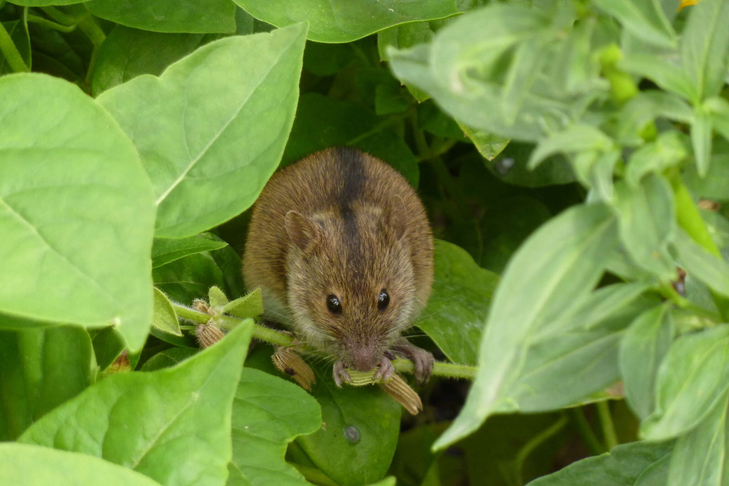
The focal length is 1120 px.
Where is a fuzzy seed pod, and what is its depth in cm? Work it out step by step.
Location: (294, 366)
Edge pixels: (276, 350), (311, 383)
Size in pixels = sqrt((311 - 276)^2 + (383 - 350)^2) = 48 px
Physical size ≈ 1.2 cm
Distance = focal length * physical size / size in pixels = 1120 * 1.2 / 48 = 28.0 cm
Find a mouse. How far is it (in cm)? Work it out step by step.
Location: (342, 259)
Edge pixels: (305, 158), (388, 377)
Size in pixels = sqrt((388 - 305)^2 + (377 - 158)^2) = 234 px
Physical size ≈ 6.6 cm
Distance = focal length * physical size / size in pixels = 1120 * 6.6 / 234 = 31.6 cm
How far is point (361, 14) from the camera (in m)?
0.27
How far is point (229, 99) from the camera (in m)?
0.23
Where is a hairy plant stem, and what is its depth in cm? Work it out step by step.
Location: (290, 341)
Edge pixels: (172, 304), (474, 377)
Size in pixels = sqrt((474 - 172)^2 + (377 - 304)^2) = 311 px
Physical size ≈ 7.4 cm
Distance = focal length * physical size / size in pixels = 1120 * 7.4 / 311 = 26.6 cm
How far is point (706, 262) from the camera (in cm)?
18.8
